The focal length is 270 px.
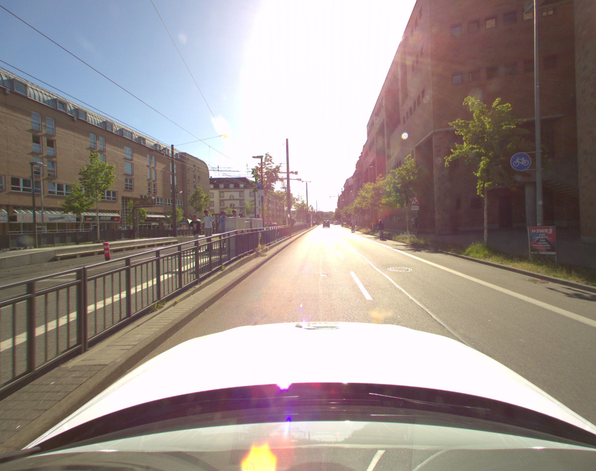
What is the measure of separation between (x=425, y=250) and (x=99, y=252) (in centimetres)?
1510

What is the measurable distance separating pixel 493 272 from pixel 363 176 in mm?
58649

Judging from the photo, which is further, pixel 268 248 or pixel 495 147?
pixel 268 248

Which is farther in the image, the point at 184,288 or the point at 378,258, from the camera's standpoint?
the point at 378,258

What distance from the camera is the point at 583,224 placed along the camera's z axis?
1212 cm

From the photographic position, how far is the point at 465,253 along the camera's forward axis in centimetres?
1106

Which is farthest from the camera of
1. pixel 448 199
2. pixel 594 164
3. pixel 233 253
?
pixel 448 199

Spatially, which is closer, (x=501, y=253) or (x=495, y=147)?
(x=495, y=147)

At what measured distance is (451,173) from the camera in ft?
81.4

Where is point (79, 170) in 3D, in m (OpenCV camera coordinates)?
(-31.35, -9.32, 39.89)

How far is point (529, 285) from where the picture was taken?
19.9 ft

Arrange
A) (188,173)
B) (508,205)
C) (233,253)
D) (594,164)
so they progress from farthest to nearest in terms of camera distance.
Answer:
1. (188,173)
2. (508,205)
3. (594,164)
4. (233,253)

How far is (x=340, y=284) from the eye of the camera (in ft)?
22.0

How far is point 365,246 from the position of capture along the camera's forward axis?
52.1 ft

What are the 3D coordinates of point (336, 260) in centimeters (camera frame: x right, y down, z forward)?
(158, 97, 1069)

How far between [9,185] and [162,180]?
92.8 ft

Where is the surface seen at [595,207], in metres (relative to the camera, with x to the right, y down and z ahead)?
(13.38, -1.23, 11.12)

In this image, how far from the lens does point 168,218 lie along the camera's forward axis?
51403 millimetres

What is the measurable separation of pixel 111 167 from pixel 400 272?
19042 millimetres

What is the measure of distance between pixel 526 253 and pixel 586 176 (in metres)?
7.02

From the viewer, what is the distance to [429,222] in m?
25.3

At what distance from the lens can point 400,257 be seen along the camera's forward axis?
11275 mm

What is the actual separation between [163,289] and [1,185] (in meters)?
39.7
